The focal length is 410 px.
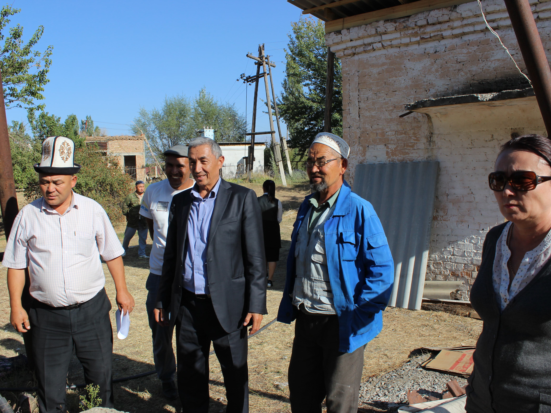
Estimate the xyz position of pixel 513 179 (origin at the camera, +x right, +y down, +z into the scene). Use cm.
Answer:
(90, -10, 156)

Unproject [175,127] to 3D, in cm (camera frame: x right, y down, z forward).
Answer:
(-1096, -865, 4438)

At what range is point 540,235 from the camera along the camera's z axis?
5.19ft

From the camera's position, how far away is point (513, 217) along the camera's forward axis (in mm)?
1573

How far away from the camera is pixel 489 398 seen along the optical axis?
5.38 ft

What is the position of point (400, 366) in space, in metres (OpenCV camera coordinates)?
(1.22, 1.56, 3.98)

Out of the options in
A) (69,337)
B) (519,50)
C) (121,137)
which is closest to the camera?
(69,337)

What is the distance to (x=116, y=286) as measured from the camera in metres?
2.86

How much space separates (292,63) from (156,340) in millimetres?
25497

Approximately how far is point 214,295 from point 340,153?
1.20 meters

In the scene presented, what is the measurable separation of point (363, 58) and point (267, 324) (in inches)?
161

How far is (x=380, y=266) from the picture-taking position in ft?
7.42

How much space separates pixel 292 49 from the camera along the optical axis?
88.7 ft

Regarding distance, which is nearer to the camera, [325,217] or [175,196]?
[325,217]

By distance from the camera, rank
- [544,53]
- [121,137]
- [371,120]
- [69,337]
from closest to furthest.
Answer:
1. [544,53]
2. [69,337]
3. [371,120]
4. [121,137]

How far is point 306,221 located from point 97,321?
1.62 meters

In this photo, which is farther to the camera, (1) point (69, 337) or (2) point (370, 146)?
(2) point (370, 146)

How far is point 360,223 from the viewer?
2.31m

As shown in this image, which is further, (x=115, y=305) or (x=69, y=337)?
(x=115, y=305)

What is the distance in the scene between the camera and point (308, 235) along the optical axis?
2504 mm

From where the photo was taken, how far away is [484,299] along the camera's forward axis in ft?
5.51

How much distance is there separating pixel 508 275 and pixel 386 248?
2.51ft

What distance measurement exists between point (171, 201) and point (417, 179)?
3.63 metres
